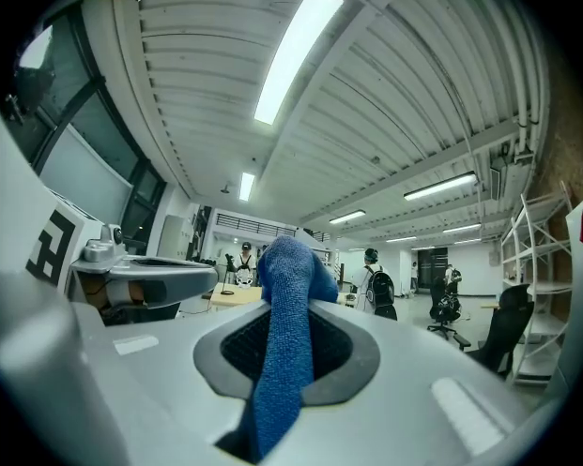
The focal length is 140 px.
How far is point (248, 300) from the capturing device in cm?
152.0

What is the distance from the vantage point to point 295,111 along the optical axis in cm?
105.9

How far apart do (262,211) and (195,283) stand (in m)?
4.294

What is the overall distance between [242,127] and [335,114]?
111.6 cm

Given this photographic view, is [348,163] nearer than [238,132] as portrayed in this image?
No

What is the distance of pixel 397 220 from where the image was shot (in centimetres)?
332.7

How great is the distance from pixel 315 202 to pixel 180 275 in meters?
3.500

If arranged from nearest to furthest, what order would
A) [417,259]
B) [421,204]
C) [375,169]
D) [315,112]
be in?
[315,112] < [375,169] < [421,204] < [417,259]

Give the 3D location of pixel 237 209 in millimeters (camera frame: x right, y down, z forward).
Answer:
(-1620, -707, 4079)

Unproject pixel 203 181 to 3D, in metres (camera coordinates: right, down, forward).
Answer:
(-2.077, -1.206, 2.887)

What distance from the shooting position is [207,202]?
373.8 centimetres

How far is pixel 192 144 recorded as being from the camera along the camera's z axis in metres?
1.730

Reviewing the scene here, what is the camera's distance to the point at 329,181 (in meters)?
2.463

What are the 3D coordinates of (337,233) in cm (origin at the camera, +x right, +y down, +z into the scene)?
(160.5, 0.2, 478.1)

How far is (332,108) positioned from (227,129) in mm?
1314

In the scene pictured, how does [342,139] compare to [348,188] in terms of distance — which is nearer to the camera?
[342,139]

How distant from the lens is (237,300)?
4.713 ft

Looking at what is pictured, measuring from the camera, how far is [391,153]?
4.992 feet

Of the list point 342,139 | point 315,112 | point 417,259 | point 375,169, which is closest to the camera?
point 315,112

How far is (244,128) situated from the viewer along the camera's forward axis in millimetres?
1485

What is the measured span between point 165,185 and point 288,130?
292.5 cm

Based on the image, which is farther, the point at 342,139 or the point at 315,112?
the point at 342,139

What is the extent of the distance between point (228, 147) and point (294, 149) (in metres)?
0.997
